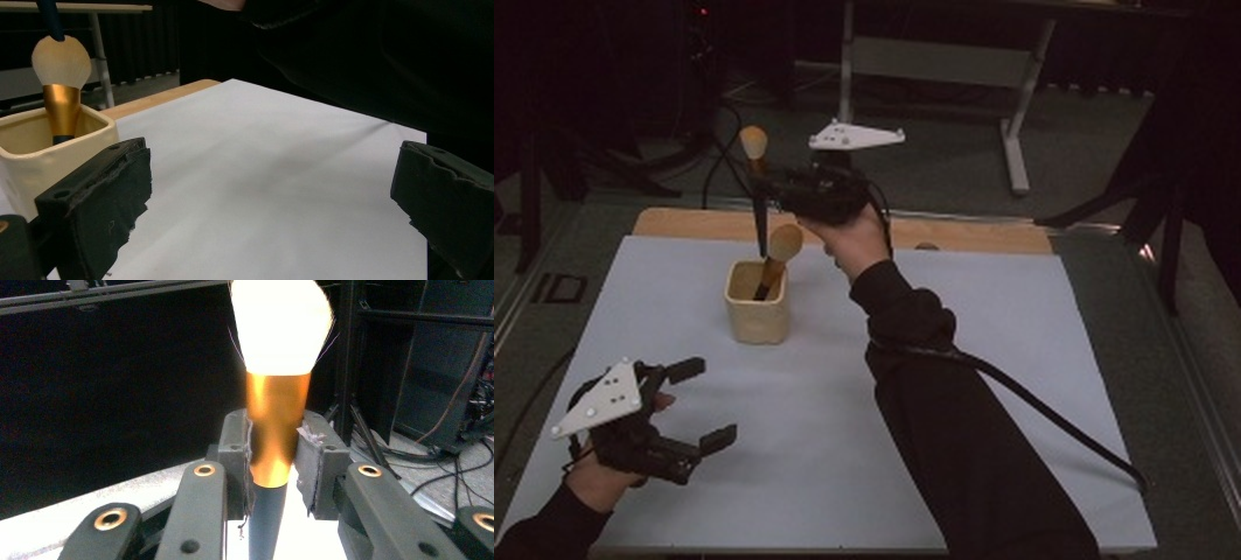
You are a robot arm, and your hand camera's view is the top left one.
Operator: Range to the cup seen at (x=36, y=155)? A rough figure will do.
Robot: Depth: 18 cm.
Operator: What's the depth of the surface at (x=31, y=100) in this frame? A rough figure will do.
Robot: About 175 cm.
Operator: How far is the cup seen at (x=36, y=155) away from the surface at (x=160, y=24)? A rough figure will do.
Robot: ~252 cm
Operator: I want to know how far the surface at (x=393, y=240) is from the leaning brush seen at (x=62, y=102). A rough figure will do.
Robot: Approximately 36 cm.
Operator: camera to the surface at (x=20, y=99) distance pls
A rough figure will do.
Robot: 169 cm from the camera.
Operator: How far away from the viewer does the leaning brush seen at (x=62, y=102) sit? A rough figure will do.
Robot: The depth is 23 cm.
